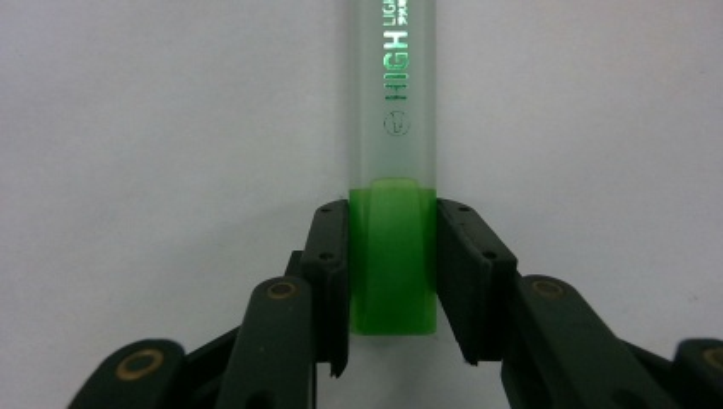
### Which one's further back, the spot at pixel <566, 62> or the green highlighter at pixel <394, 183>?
In terms of distance to the camera, between the spot at pixel <566, 62> and the green highlighter at pixel <394, 183> the larger belongs to the spot at pixel <566, 62>.

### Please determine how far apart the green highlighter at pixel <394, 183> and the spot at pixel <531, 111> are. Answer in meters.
As the crow flies, the green highlighter at pixel <394, 183> to the spot at pixel <531, 111> is 0.060 m.

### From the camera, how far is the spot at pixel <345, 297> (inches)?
The distance between the lens and the spot at pixel <345, 297> is 2.8 in.

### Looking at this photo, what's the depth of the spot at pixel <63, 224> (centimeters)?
Relative to the camera, the spot at pixel <63, 224> sits at a depth of 11.0 cm.

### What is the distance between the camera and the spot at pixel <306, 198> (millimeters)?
The spot at pixel <306, 198> sits 113 mm from the camera.

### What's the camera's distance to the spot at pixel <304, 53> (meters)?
The spot at pixel <304, 53> lies at roughly 0.114 m from the camera.

